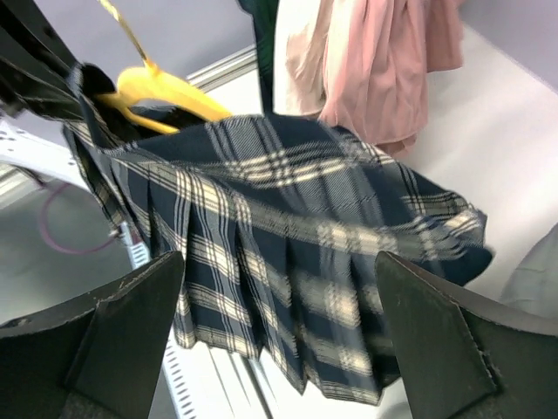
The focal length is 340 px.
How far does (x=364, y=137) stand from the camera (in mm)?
396

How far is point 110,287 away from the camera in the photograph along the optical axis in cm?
10.0

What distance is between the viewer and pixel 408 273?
0.112 meters

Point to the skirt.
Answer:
(287,253)

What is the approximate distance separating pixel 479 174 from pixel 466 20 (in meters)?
0.395

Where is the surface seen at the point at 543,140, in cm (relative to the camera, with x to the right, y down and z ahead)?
(46.6, -13.0, 60.2)

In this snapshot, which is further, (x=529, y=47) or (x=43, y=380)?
(x=529, y=47)

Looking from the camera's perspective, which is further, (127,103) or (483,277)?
(483,277)

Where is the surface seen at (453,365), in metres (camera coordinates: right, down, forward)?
(0.042, 0.037, 0.083)

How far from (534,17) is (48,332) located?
0.830m

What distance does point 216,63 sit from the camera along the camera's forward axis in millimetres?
828

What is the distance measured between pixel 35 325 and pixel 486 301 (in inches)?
4.22

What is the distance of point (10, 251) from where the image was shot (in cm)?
77.4

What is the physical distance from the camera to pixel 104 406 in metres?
0.084

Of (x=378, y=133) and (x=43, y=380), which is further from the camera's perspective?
(x=378, y=133)

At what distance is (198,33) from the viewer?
76.9 centimetres

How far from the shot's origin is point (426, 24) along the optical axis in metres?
0.436

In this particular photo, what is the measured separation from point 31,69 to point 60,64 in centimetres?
2.1
